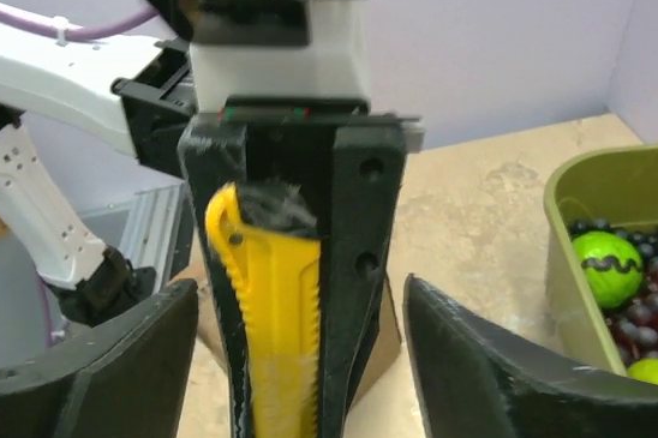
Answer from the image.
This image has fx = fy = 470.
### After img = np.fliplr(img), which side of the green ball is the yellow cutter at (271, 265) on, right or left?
right

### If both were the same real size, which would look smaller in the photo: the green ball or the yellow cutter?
the green ball

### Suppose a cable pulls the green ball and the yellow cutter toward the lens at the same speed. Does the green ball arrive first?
no

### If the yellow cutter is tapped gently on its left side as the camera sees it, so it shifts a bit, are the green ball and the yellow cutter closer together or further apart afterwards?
closer together

